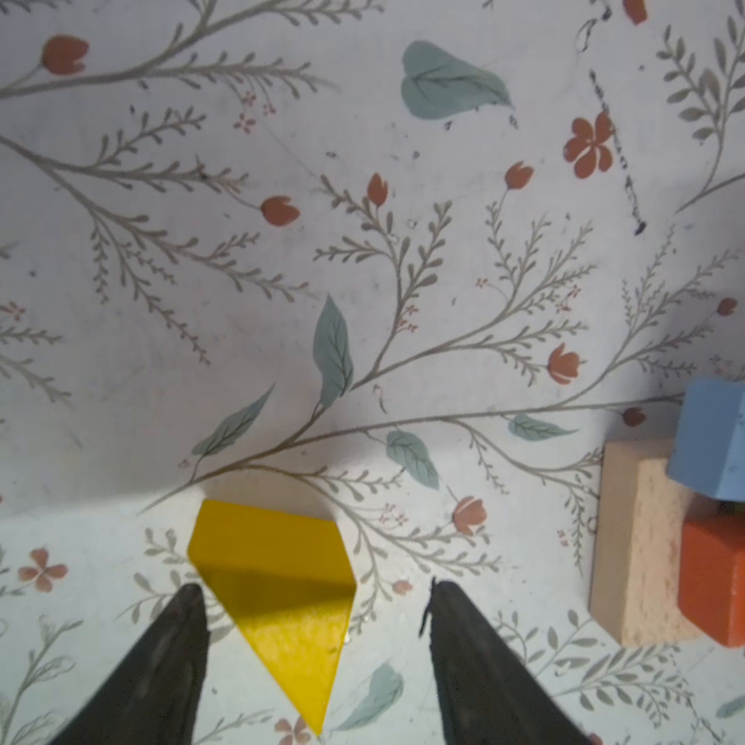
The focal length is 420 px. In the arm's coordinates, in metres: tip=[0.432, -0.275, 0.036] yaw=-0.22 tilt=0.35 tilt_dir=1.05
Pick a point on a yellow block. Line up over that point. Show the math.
Yellow block: at (269, 560)
Where the gripper would land: (317, 585)
Error right in the picture: about -0.012 m
Error up in the picture: about 0.002 m
Picture right, in the arm's axes = (cos(yaw), sin(yaw)) = (cos(-0.22), sin(-0.22)) = (0.976, -0.218)
Picture up, in the arm's axes = (-sin(yaw), cos(yaw)) = (0.218, 0.976)
Move = error right * picture right + error up * picture up = -0.012 * (0.976, -0.218) + 0.002 * (0.218, 0.976) = (-0.011, 0.005) m
Goal = tip + move = (0.432, -0.275) + (-0.011, 0.005) = (0.421, -0.270) m
Distance to move = sqrt((-0.011)^2 + 0.005^2) = 0.012 m
Lined up to begin with (within 0.02 m)? 0.012 < 0.02, so yes
